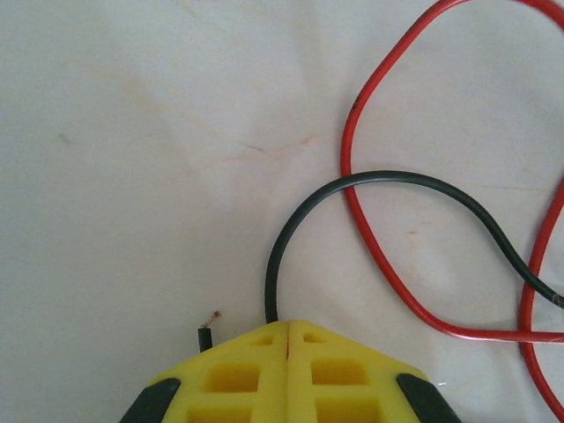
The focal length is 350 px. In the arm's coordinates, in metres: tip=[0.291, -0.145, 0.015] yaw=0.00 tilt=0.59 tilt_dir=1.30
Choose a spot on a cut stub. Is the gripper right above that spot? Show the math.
Cut stub: at (206, 335)
Going straight down, the gripper lands at: (286, 337)
Gap right in the image ≈ -0.021 m
Gap up in the image ≈ 0.002 m
Image right, in the arm's axes = (cos(yaw), sin(yaw)) = (cos(0.00), sin(0.00)) = (1.000, 0.000)
Image up, in the arm's axes = (-sin(yaw), cos(yaw)) = (0.000, 1.000)
Move = gap right × image right + gap up × image up = -0.021 × (1.000, 0.000) + 0.002 × (0.000, 1.000) = (-0.021, 0.002) m
Target = tip + move = (0.291, -0.145) + (-0.021, 0.002) = (0.270, -0.143) m
Length of the move = √((-0.021)² + 0.002²) = 0.021 m
Lined up (within 0.02 m)? 0.021 ≥ 0.02, so no
